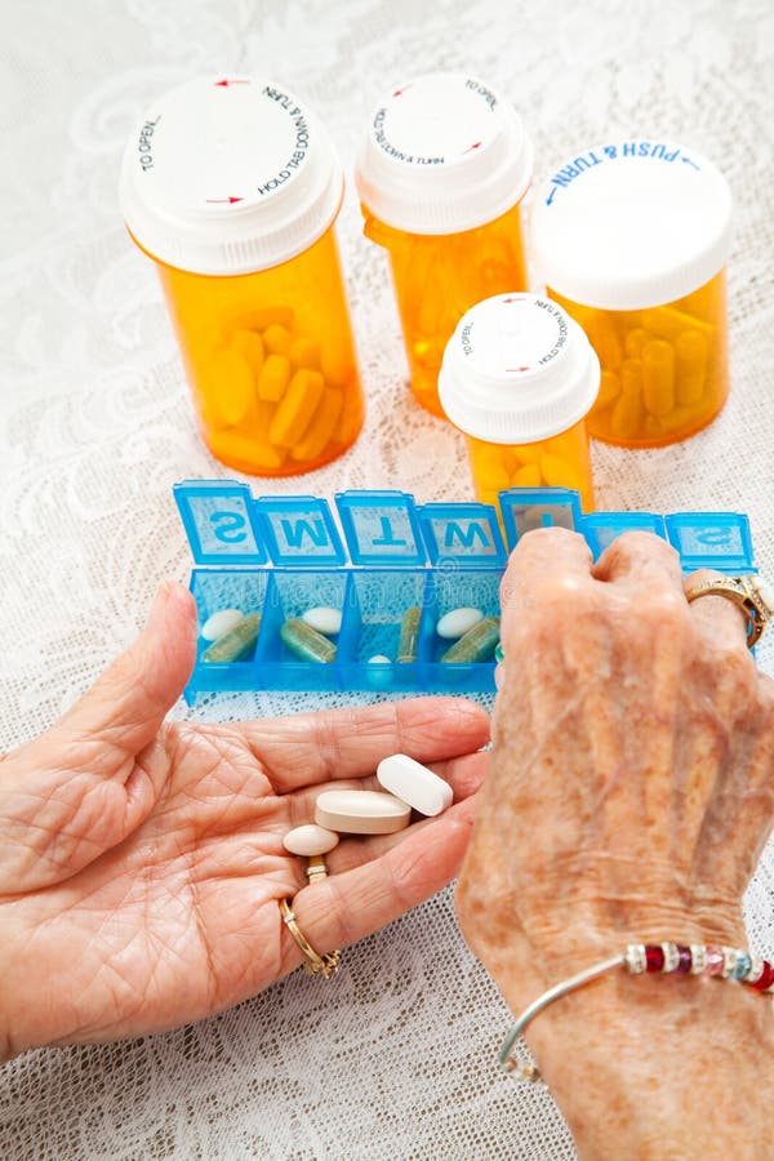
What's the depth of the pill in palm at (x=361, y=813) in this frame? Report lengths in m.
=> 0.486 m
Estimate the distance from the camera to the yellow capsule at (x=628, y=401). Report lengths in m.
=> 0.555 m
depth from camera for the orange prescription pill bottle at (x=249, y=270)
Report lengths in m.
=> 0.518 m
Give me the depth of the gold ring at (x=307, y=948). Report lengths in m.
=> 0.476 m
camera to the blue weekly pill organizer distance pls
Report lengths in m.
=> 0.540 m
Report the point-to-point distance between the gold ring at (x=307, y=948) and the orange prescription pill bottle at (x=249, y=270). Report lengths in m.
=> 0.154 m
